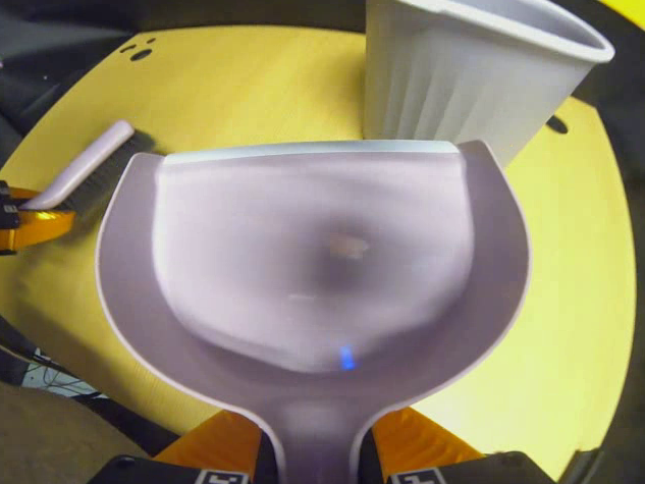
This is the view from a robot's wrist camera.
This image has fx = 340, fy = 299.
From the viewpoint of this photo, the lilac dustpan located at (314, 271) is 0.171 m away.
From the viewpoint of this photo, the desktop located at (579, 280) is 0.304 m away.
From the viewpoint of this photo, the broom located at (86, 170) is 0.277 m away.
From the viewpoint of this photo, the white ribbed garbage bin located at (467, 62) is 0.162 m away.
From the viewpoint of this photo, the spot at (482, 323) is 0.130 m away.
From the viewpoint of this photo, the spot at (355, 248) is 0.172 m away.
